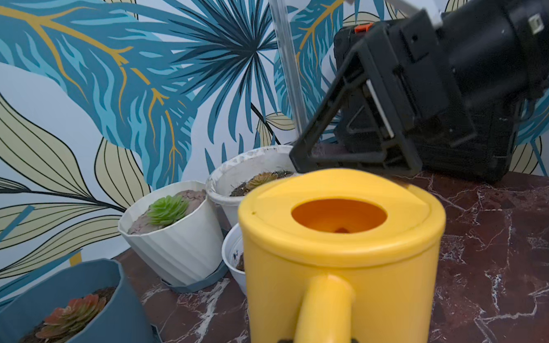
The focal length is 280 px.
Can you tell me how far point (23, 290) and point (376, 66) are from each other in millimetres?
691

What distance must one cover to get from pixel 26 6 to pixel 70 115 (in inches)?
6.23

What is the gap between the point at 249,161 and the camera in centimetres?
52.7

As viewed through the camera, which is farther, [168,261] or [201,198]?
[201,198]

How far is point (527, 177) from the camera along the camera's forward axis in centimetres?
47.4

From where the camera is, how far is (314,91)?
0.884 metres

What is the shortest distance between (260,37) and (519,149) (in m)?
0.708

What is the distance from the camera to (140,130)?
0.651 m

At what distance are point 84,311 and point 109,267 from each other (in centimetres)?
5.1

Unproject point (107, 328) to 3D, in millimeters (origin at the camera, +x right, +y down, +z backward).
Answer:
(-167, 151, -301)

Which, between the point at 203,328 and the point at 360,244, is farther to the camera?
the point at 203,328

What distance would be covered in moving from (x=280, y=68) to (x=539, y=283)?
800mm

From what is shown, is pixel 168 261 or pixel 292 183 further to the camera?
pixel 168 261

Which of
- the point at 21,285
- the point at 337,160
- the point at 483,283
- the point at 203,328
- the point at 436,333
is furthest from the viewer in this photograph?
the point at 21,285

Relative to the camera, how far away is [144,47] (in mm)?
638

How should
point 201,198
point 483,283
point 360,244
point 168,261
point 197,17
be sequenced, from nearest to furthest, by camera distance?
point 360,244, point 483,283, point 168,261, point 201,198, point 197,17

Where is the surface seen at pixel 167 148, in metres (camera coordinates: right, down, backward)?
(-0.240, -0.047, -0.695)

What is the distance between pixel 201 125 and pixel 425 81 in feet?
2.180

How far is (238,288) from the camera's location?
17.41 inches

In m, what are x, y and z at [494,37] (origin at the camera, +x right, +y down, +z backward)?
(0.113, -0.064, -0.131)

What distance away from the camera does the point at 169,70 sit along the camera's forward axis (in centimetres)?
67.7

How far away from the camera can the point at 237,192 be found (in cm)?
50.5

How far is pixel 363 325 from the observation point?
0.083 m
